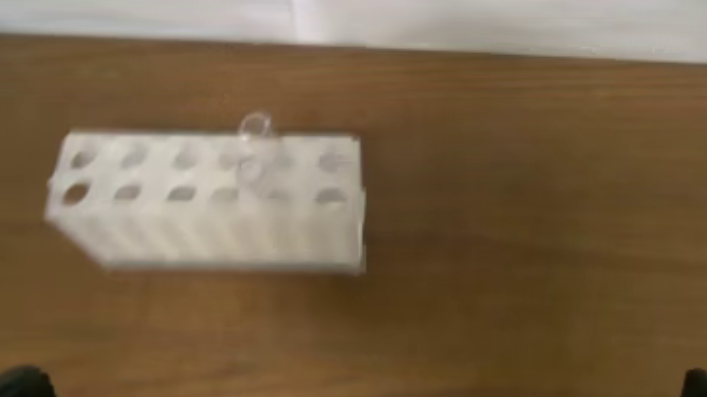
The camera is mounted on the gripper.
**Tell me the distance from the viewpoint to pixel <261, 109>. In centimetres, please. Leave out the unit.**
49.1

**Could you estimate how far pixel <657, 327> is from the camera (centimetres)? Leave out the unit.**
41.0

**24 centimeters — is pixel <604, 178> closer than that to the camera? (yes/no)**
No.

**Distance of pixel <511, 162> from the lens (centimetres)? Leave out the unit.**
46.7

**Is it the case that pixel <86, 372> lies farther from the camera than pixel <445, 131>? (yes/no)**
No.

